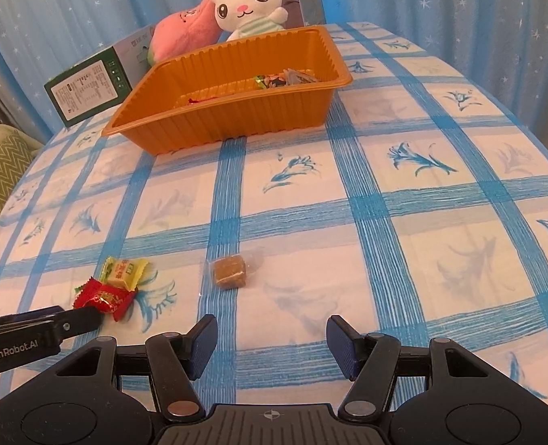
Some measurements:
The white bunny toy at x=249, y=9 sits 42.3 cm from the camera.
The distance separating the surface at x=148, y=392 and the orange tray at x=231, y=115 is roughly 26.1 cm.
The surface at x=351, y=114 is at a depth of 32.4 cm.
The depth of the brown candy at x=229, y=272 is 20.5 cm.
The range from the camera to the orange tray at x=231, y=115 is 29.8 cm.
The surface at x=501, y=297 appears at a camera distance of 15.5 cm.
